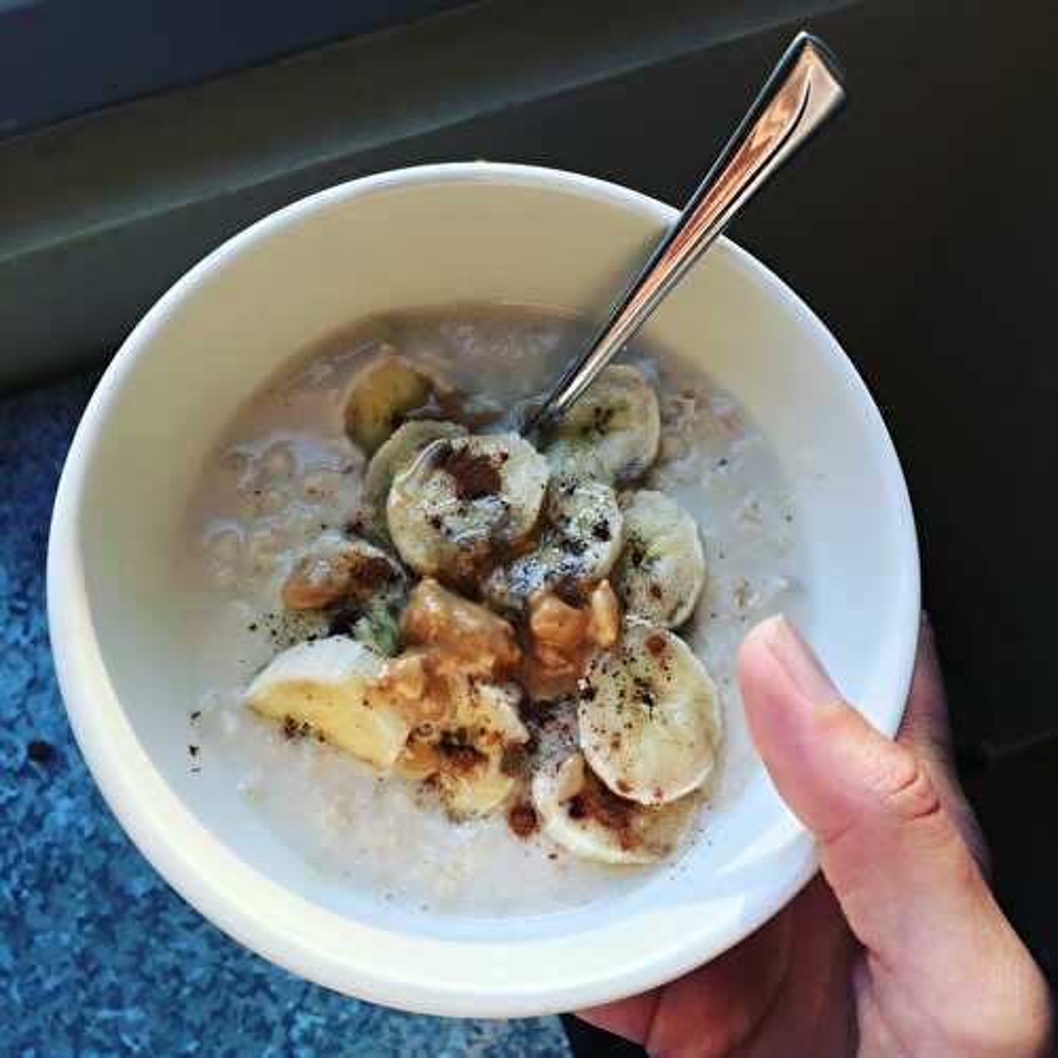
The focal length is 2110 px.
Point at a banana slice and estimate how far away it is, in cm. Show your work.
Position in the image: (648, 716)
Edge pixels: (635, 621), (659, 803)
Apparent size = √((659 - 635)² + (803 - 621)²) = 184 px
Real size ≈ 3.3 cm
Depth = focal length · real size / apparent size = 2110 · 3.3 / 184 = 37.8 cm
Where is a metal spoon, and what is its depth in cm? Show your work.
Position in the image: (714, 204)
Edge pixels: (532, 432), (832, 56)
Apparent size = √((832 - 532)² + (432 - 56)²) = 481 px
Real size ≈ 8.4 cm
Depth = focal length · real size / apparent size = 2110 · 8.4 / 481 = 36.8 cm
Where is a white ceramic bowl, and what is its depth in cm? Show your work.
Position in the image: (309, 303)
Edge pixels: (163, 874), (741, 252)
Apparent size = √((741 - 163)² + (874 - 252)²) = 849 px
Real size ≈ 15.3 cm
Depth = focal length · real size / apparent size = 2110 · 15.3 / 849 = 38.0 cm
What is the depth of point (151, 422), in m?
0.383
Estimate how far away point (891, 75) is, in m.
0.468
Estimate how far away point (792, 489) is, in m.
0.405
